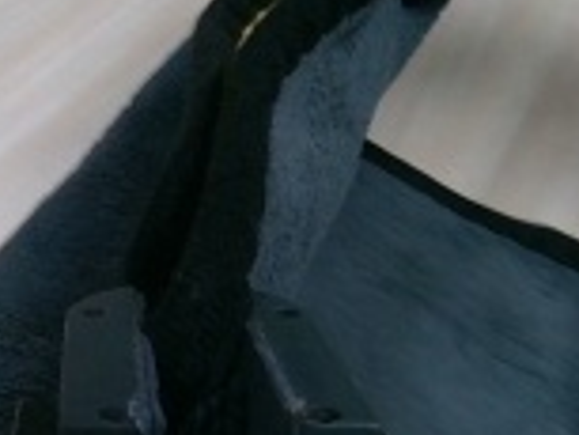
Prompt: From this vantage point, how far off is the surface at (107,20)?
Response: Close to 11.6 in.

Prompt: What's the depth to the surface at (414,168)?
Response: Its depth is about 11.1 in.

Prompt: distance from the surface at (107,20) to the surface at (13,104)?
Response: Best guess: 2.3 in.

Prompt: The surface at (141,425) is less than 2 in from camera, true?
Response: nope

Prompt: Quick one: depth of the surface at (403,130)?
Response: Depth: 11.9 in.

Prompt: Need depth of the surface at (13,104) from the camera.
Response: Depth: 9.8 in.

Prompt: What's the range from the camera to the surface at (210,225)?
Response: Its depth is about 4.2 in.

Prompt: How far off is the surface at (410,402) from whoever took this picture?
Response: 8.5 in, roughly.

